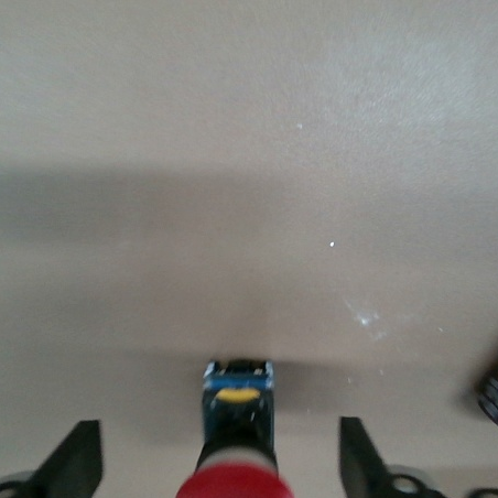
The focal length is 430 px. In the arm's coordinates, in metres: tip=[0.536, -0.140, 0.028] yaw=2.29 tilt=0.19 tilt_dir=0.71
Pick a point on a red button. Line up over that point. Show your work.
Red button: pixel (236, 496)
Spot straight below the gripper: (222, 430)
Gap right in the picture ~ 0.006 m
Gap up in the picture ~ 0.003 m
Picture right, in the arm's axes = (cos(yaw), sin(yaw)) = (cos(2.29), sin(2.29)) = (-0.659, 0.752)
Picture up, in the arm's axes = (-sin(yaw), cos(yaw)) = (-0.752, -0.659)
Move = gap right * picture right + gap up * picture up = 0.006 * (-0.659, 0.752) + 0.003 * (-0.752, -0.659) = (-0.006, 0.003) m
New position = tip + move = (0.536, -0.140) + (-0.006, 0.003) = (0.530, -0.137) m
Distance to move = sqrt((-0.006)**2 + 0.003**2) = 0.007 m
Lined up to begin with (within 0.02 m)? 0.007 < 0.02, so yes
